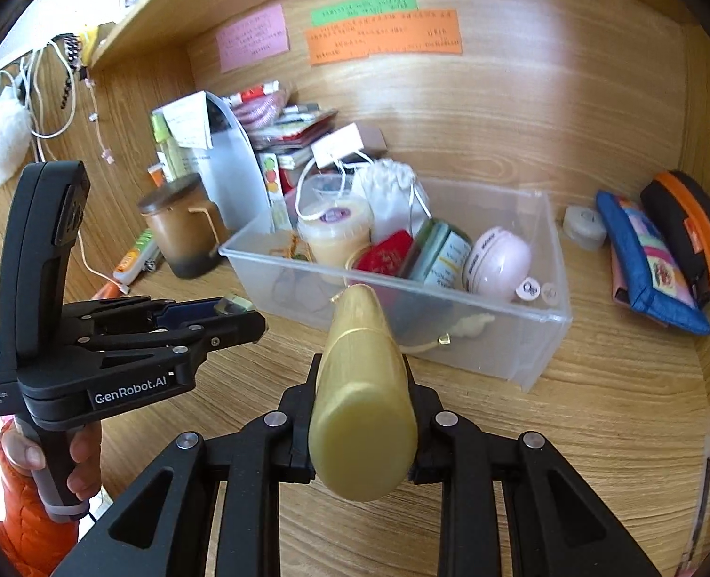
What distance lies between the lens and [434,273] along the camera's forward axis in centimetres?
19.1

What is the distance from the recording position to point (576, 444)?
0.130 m

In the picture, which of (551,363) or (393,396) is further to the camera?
(551,363)

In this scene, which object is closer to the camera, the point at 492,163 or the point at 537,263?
the point at 537,263

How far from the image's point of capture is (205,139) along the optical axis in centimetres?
26.1

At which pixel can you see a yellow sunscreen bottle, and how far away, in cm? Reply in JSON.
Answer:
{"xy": [363, 389], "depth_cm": 6.6}

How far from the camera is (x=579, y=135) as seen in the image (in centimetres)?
23.8

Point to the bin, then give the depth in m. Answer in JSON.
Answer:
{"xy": [525, 351], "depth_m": 0.150}

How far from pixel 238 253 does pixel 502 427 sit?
0.230 meters

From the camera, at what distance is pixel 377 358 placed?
0.264 feet

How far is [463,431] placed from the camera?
2.77 inches

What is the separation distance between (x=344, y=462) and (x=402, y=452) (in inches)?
0.60

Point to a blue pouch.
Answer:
(652,261)

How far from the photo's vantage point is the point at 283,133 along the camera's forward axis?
0.299 m

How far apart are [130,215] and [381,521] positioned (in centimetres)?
52.3

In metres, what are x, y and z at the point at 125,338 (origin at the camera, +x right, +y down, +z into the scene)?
(-0.105, 0.022, 0.101)

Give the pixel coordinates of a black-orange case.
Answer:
[691, 225]

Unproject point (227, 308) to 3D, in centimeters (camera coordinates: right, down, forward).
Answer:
(-8.4, 1.3, 17.8)

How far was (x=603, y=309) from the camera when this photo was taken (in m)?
0.205

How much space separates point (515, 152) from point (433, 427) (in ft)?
1.172

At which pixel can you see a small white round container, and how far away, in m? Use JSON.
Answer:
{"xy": [585, 220], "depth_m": 0.268}

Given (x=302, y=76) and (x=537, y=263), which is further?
(x=302, y=76)

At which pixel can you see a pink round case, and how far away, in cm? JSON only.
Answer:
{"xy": [497, 261], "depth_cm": 19.0}
